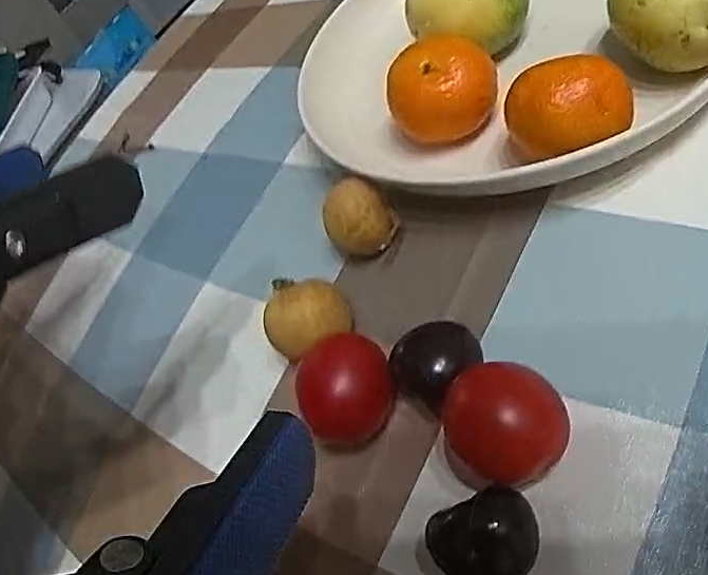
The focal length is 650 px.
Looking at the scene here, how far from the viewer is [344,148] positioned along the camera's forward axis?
25.1 cm

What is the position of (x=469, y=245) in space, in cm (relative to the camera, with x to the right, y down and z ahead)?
(3.9, -1.4, 21.6)

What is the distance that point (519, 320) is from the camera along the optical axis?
19.1cm

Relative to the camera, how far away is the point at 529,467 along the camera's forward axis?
147mm

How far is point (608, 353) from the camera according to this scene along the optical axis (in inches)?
6.71

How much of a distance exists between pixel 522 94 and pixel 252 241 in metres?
0.13

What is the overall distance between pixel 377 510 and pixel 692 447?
8.9 centimetres

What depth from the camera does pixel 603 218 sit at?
0.641 feet

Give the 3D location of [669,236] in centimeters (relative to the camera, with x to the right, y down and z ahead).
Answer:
(9.5, -1.5, 18.0)

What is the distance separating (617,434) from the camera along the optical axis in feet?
0.52

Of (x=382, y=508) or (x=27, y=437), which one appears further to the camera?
(x=27, y=437)

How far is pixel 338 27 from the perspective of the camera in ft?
0.97

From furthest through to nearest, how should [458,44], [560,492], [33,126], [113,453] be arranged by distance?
[33,126] → [113,453] → [458,44] → [560,492]

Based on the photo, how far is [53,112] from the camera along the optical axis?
837 millimetres

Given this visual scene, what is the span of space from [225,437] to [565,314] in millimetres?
123

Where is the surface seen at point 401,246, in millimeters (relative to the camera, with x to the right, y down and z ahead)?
(17, -14, 230)

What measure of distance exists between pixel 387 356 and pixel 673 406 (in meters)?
0.09

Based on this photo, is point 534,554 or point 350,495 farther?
point 350,495

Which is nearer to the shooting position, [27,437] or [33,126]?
[27,437]

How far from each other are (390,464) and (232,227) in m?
0.14

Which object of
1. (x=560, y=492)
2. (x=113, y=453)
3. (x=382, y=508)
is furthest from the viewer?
(x=113, y=453)

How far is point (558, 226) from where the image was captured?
0.20 metres

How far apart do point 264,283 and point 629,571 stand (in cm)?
16.9
